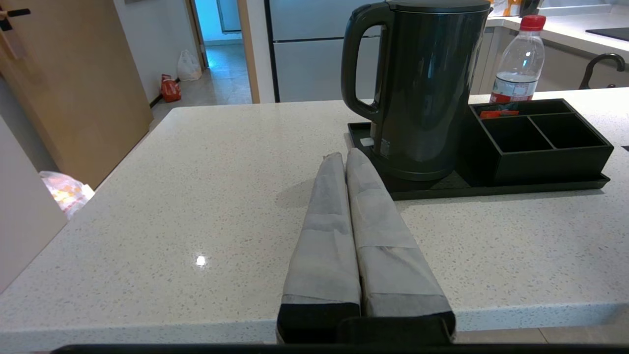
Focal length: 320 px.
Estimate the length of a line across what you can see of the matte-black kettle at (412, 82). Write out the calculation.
True span ≈ 18.3 cm
Edges: (342, 66), (469, 95)
Span in the image = √((469 − 342)² + (95 − 66)²) = 130 px
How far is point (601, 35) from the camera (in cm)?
137.2
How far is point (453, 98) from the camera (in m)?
0.442
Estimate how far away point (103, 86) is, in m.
2.272
